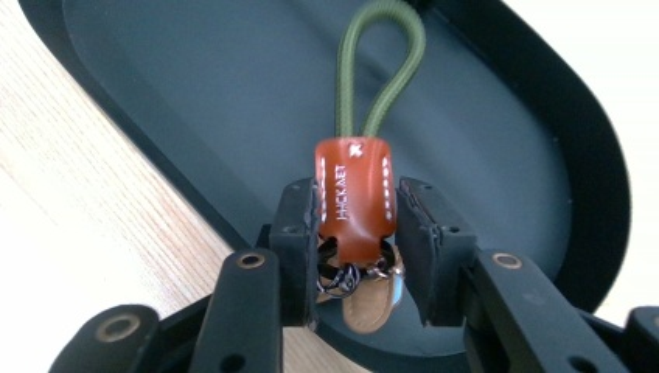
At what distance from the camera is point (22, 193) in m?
0.15

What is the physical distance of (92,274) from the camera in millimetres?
147

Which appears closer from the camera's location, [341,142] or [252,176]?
[341,142]

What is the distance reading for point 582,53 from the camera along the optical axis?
0.18m

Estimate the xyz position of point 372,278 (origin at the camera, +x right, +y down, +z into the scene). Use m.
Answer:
(0.013, 0.027, 0.100)

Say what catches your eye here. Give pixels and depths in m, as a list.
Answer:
- brown leather key fob (352,187): 0.095 m
- black oval tray (195,94): 0.164 m

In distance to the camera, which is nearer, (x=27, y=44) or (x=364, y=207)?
(x=364, y=207)

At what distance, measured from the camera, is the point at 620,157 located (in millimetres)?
138

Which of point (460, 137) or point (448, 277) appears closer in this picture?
point (448, 277)

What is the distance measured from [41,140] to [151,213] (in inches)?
2.46

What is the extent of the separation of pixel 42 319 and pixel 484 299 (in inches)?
6.87

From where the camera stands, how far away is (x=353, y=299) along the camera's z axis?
0.345 feet

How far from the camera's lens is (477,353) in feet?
0.22

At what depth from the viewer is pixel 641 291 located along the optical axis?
0.531 feet

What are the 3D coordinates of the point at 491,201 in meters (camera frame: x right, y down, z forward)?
(0.078, 0.007, 0.162)

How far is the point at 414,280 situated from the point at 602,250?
0.355 feet

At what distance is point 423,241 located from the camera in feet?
0.26

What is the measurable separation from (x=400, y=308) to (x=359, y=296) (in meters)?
0.06
